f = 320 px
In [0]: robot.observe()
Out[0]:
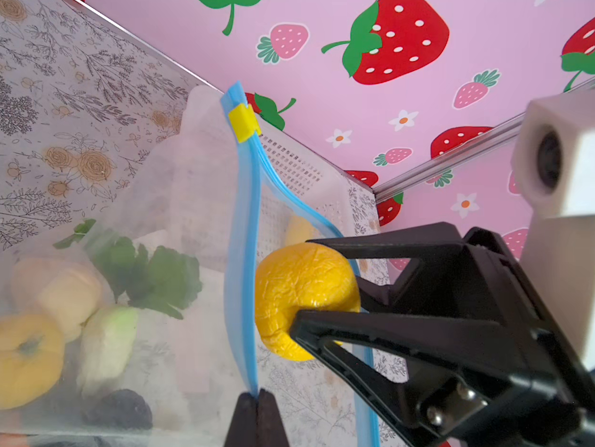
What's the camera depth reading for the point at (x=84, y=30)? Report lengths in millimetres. 446 millimetres
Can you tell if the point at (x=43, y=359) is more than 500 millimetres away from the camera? no
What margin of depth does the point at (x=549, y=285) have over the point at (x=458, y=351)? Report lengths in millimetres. 21 millimetres
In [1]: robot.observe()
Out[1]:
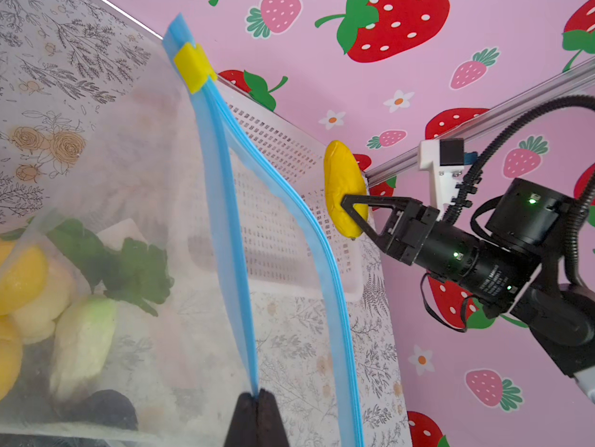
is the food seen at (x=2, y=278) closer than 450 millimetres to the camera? yes
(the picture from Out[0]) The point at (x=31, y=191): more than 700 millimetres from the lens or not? no
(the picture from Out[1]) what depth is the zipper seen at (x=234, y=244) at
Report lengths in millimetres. 113 millimetres
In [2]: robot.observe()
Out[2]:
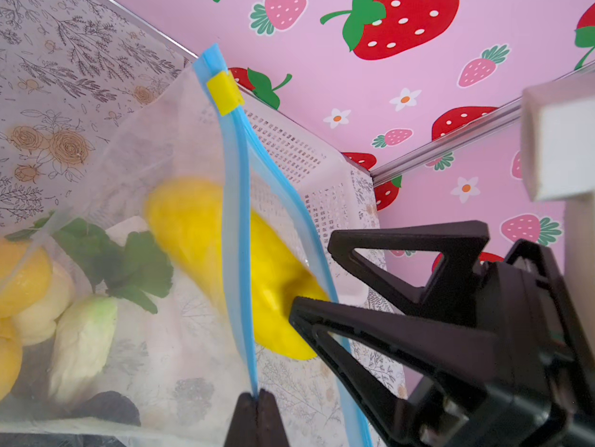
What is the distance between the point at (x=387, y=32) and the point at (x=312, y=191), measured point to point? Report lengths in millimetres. 297 millimetres
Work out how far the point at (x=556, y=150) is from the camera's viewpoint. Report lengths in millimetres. 106 millimetres
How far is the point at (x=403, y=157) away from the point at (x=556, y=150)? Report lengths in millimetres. 888 millimetres
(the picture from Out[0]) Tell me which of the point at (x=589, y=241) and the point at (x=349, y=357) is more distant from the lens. the point at (x=349, y=357)
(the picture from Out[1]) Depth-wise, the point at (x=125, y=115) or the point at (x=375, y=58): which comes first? the point at (x=125, y=115)
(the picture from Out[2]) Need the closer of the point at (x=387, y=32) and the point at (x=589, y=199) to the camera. the point at (x=589, y=199)
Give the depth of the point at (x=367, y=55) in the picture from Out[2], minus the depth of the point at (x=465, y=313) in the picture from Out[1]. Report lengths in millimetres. -140 millimetres
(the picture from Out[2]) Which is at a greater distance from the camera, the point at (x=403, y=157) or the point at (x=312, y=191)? the point at (x=403, y=157)
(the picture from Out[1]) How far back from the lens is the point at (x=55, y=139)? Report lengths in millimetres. 349 millimetres
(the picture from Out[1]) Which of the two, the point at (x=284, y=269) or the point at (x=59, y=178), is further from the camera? the point at (x=284, y=269)
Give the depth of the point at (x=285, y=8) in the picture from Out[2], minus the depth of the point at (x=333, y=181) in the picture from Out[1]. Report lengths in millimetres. 106 millimetres
